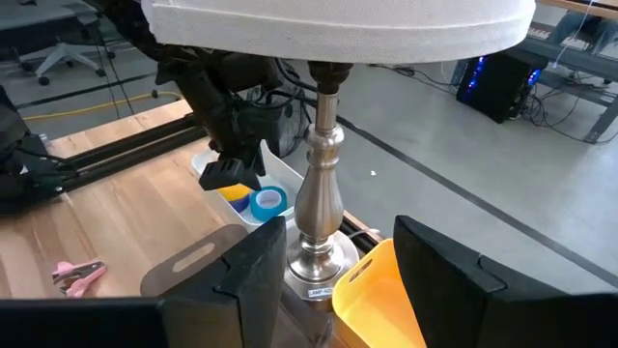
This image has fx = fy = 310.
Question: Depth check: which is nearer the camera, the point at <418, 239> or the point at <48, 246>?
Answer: the point at <418, 239>

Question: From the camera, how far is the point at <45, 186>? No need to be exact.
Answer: 53 centimetres

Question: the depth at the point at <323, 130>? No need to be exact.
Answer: 30 centimetres

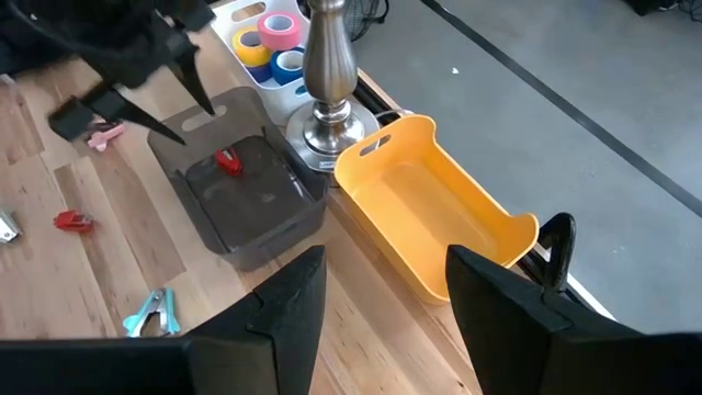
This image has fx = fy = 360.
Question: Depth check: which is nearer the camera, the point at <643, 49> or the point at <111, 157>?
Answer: the point at <111, 157>

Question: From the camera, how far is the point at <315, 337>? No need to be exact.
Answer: 9 centimetres

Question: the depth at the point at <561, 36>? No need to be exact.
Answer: 202 centimetres

